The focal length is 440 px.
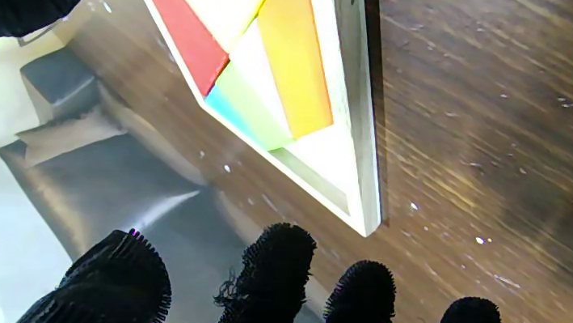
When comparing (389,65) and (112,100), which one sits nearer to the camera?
(389,65)

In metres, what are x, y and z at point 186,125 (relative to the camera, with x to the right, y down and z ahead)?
(-0.112, -0.038, 0.509)

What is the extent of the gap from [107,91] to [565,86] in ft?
2.670

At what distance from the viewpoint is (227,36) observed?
212 millimetres

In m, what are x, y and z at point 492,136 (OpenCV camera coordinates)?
(0.060, -0.007, 0.131)

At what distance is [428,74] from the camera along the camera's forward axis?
0.136 metres

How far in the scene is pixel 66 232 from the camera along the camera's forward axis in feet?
2.109

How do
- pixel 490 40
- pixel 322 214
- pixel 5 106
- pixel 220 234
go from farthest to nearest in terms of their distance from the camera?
pixel 5 106 → pixel 220 234 → pixel 322 214 → pixel 490 40

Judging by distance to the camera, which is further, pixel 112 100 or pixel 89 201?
pixel 112 100

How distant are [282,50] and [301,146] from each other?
0.229 ft

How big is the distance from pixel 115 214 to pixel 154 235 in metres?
0.081

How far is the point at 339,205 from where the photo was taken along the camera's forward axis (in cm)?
23.9

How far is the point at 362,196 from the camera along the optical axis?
8.30 inches

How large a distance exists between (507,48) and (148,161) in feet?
2.125

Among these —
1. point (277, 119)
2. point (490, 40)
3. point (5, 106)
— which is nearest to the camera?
point (490, 40)

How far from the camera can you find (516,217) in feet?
0.477

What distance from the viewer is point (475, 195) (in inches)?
6.12

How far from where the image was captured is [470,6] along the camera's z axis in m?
0.111

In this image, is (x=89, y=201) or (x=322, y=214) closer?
(x=322, y=214)

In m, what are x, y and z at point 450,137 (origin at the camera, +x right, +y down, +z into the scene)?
(0.054, -0.007, 0.147)

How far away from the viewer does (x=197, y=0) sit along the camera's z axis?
21.1 cm

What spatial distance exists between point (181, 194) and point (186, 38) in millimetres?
413

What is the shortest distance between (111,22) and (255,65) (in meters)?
0.294
